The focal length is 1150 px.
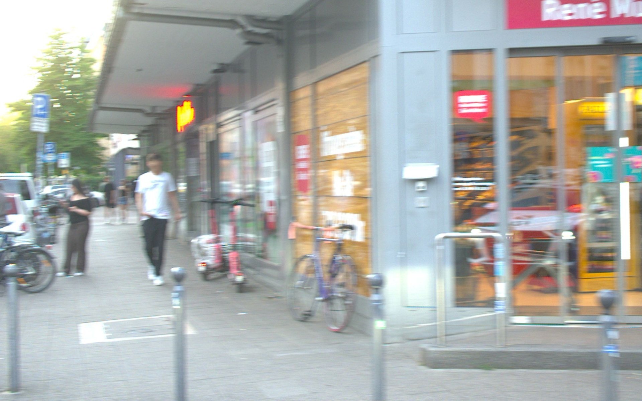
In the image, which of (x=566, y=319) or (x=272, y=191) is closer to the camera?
(x=566, y=319)

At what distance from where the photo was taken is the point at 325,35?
12252 mm

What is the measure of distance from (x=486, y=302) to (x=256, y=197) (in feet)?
26.7

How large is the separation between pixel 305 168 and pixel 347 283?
2.80 meters

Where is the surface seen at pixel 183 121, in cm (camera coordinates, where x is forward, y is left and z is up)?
(2932, 346, 192)

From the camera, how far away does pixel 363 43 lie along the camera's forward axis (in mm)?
10615

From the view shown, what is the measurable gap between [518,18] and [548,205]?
5.39m

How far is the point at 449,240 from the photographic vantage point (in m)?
8.59

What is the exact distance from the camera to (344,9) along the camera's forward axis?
11.4 m

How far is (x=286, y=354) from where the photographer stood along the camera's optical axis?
31.0 feet

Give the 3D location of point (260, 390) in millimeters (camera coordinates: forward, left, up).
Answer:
(8094, 411, -1363)

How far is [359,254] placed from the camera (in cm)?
1103

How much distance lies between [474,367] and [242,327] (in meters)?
3.36

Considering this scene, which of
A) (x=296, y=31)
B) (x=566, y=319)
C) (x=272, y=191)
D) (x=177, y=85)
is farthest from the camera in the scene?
(x=177, y=85)

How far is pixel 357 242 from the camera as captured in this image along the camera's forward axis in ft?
35.9

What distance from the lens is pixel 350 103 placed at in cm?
1123

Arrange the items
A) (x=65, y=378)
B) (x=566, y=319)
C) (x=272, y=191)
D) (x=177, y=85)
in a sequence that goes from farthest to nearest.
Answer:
1. (x=177, y=85)
2. (x=272, y=191)
3. (x=566, y=319)
4. (x=65, y=378)

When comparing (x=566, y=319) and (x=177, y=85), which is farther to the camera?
(x=177, y=85)

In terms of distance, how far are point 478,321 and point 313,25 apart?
188 inches

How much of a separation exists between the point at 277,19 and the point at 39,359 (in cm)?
579

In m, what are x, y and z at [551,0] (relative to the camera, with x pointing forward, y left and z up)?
(9.36, -1.90, 1.59)

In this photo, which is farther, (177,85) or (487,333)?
(177,85)

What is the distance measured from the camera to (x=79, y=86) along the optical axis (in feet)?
258
